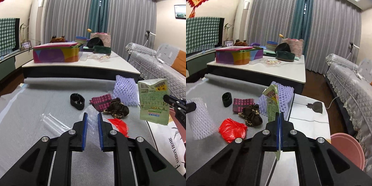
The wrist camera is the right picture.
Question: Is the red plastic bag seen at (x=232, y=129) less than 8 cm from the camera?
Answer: no

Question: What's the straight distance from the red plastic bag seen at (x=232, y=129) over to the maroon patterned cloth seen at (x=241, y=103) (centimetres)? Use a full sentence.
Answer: The Euclidean distance from the red plastic bag seen at (x=232, y=129) to the maroon patterned cloth seen at (x=241, y=103) measures 11 cm.

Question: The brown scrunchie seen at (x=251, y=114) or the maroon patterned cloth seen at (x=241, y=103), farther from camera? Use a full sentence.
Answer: For the brown scrunchie seen at (x=251, y=114) versus the maroon patterned cloth seen at (x=241, y=103), the deeper object is the maroon patterned cloth.

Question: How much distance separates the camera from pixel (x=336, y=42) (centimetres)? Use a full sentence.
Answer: Pixel (x=336, y=42) is at a depth of 150 cm.

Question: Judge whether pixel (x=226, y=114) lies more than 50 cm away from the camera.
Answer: no

